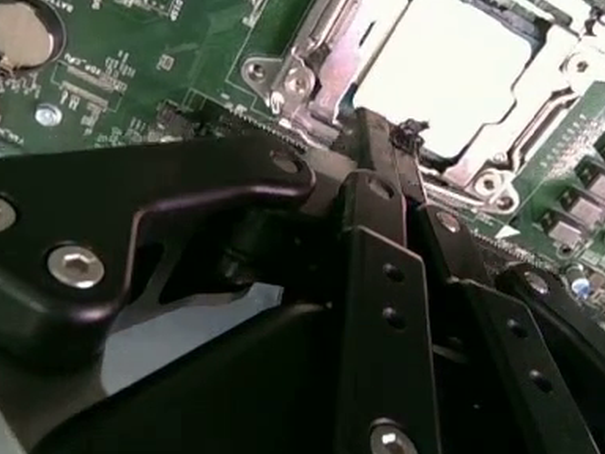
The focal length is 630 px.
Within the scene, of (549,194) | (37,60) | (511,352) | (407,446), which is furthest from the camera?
(549,194)

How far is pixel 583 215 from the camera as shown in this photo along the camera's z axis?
20.3 cm

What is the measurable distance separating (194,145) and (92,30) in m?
0.105

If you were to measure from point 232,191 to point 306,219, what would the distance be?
1.7 cm

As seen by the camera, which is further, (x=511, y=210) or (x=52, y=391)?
(x=511, y=210)

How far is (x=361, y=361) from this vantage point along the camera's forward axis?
2.88 inches

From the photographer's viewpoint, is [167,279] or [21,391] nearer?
[21,391]

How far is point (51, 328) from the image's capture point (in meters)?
0.067

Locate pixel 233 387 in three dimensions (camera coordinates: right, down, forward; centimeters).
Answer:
(-0.8, 1.8, 7.3)

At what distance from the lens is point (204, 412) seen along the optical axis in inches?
2.71

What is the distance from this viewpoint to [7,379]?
0.225 ft

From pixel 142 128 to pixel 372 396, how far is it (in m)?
0.155

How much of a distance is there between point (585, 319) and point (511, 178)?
95 mm

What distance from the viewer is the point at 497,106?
7.23 inches

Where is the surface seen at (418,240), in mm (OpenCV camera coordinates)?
(22, 2, 119)

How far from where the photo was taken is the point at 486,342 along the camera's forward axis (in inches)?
3.51

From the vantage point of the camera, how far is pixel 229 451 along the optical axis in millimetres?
66

